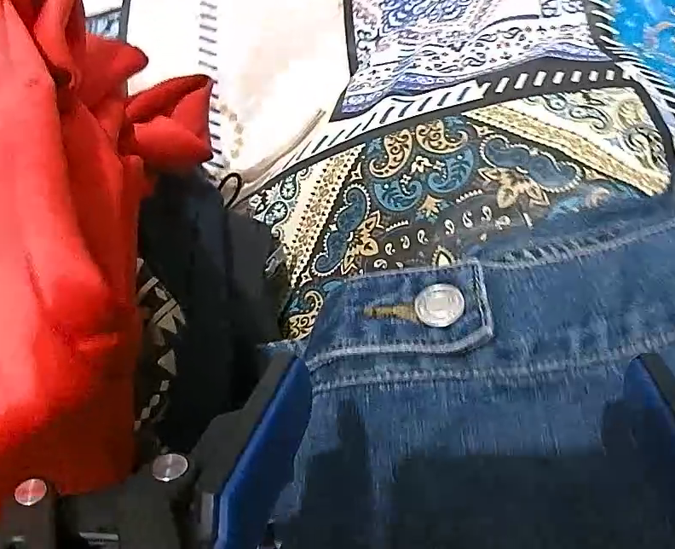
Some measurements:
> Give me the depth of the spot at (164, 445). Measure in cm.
15.7 cm.
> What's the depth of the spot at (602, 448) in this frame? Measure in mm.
137 mm.
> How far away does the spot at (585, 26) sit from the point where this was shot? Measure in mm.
273 mm.
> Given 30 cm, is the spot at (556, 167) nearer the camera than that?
Yes.
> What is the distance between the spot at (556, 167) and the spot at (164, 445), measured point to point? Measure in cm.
18.5 cm.
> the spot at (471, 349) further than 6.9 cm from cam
Yes.
